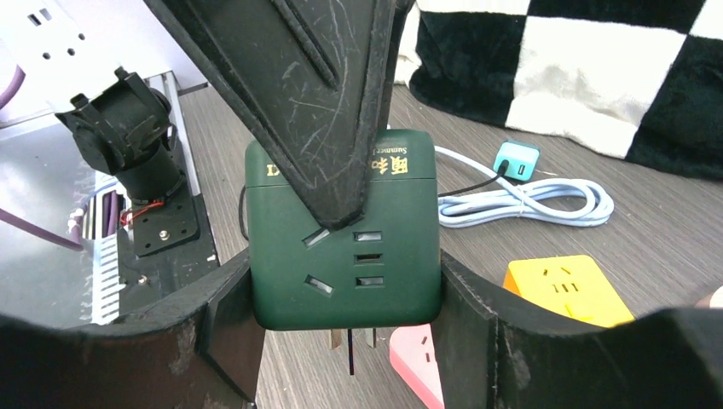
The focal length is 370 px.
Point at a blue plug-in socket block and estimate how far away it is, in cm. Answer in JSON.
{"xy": [520, 153], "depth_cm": 39.9}
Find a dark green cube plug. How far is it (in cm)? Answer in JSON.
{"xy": [352, 277], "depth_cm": 10.3}
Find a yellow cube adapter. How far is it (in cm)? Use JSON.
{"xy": [563, 283], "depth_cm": 24.1}
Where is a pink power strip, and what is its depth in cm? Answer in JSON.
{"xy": [413, 360], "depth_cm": 27.2}
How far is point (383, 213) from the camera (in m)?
0.10
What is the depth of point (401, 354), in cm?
27.7
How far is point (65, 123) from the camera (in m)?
0.35
